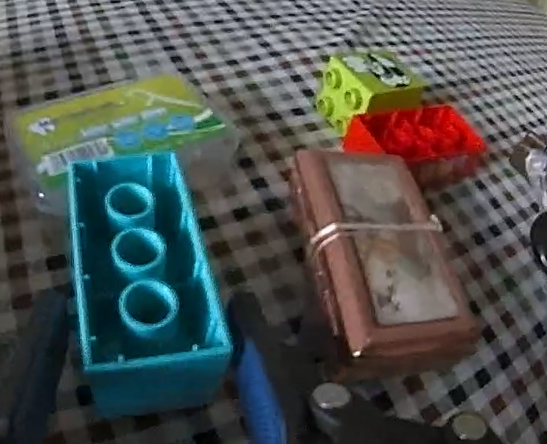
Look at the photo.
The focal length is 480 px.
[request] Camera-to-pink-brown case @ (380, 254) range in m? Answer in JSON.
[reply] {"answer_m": 0.130}
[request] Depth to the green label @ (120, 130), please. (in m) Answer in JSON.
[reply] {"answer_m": 0.156}
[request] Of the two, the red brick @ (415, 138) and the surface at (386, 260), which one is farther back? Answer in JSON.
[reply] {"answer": "red brick @ (415, 138)"}
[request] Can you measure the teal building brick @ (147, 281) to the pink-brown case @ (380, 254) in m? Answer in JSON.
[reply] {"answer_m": 0.065}
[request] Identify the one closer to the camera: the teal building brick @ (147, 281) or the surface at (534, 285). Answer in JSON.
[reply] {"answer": "teal building brick @ (147, 281)"}
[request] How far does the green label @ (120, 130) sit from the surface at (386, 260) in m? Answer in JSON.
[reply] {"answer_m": 0.098}
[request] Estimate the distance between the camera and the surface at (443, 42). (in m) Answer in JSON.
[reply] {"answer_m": 0.324}
